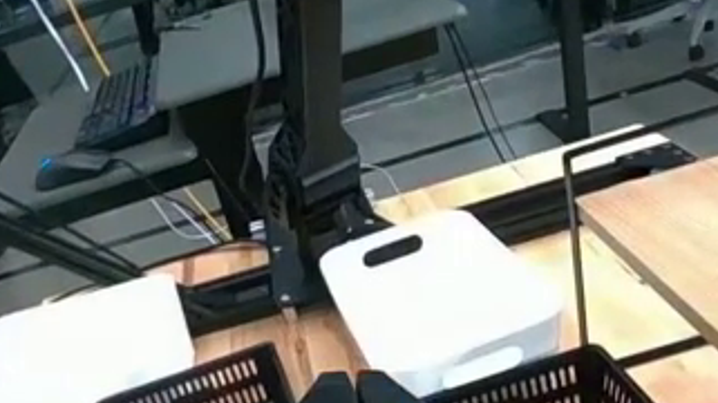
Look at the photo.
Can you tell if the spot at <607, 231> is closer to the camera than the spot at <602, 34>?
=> Yes
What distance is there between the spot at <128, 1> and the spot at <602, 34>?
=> About 231 cm
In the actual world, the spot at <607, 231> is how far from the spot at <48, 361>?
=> About 51 cm
